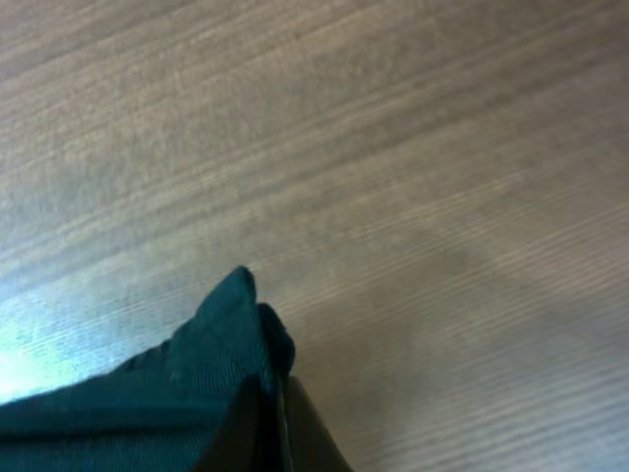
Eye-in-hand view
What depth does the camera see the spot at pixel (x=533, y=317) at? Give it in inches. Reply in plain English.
The camera sees the spot at pixel (x=533, y=317) at a depth of 6.9 inches.

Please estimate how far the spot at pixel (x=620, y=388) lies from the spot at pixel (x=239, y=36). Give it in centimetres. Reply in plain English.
The spot at pixel (x=620, y=388) and the spot at pixel (x=239, y=36) sit about 22.2 centimetres from each other.

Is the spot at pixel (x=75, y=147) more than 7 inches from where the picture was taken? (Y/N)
Y

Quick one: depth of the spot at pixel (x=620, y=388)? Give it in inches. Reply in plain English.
The range from the camera to the spot at pixel (x=620, y=388) is 6.6 inches.

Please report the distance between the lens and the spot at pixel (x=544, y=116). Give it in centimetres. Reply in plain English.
The distance between the lens and the spot at pixel (x=544, y=116) is 19.4 centimetres.

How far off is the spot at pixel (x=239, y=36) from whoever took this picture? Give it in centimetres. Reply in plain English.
From the lens, the spot at pixel (x=239, y=36) is about 21.9 centimetres away.

